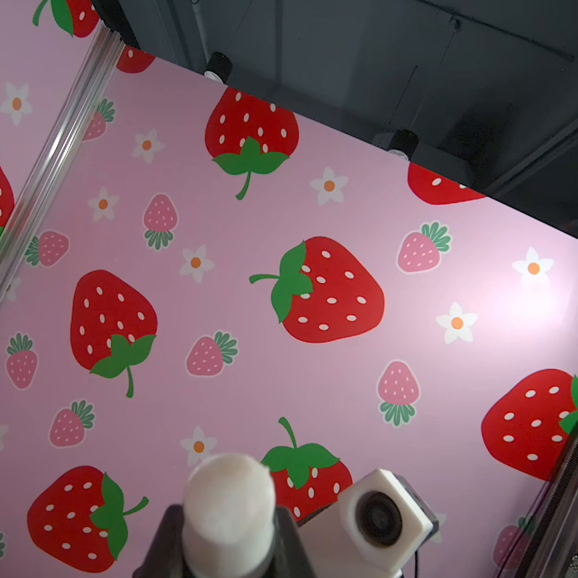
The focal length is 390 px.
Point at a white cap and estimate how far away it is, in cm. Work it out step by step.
Location: (229, 487)
Edge pixels: (184, 522), (273, 522)
Size in pixels = 273 − 184 = 89 px
True size ≈ 1.6 cm
Depth = focal length × true size / size in pixels = 390 × 1.6 / 89 = 7.0 cm
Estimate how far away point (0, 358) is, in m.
0.705
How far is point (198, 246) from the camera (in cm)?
67.7
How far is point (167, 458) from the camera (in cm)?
64.8
